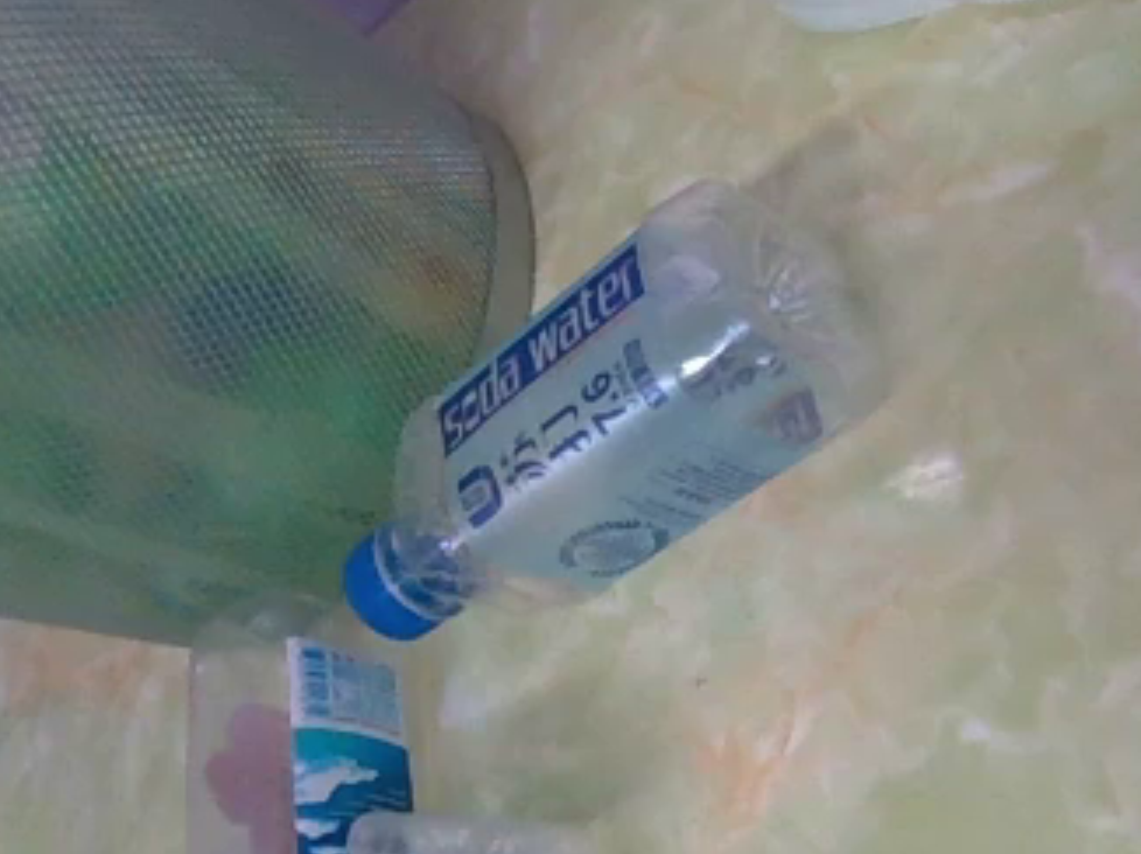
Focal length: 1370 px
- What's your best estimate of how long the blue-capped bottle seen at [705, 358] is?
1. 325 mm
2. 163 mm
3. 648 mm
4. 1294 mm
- 2. 163 mm
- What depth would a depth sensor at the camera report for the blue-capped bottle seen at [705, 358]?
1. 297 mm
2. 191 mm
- 1. 297 mm
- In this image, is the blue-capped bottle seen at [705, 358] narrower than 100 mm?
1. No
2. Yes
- 2. Yes
